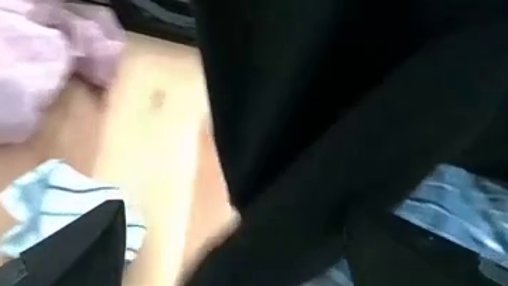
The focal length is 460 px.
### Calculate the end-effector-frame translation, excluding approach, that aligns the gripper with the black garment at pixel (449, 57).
4.2 cm to the right, then 4.0 cm up.

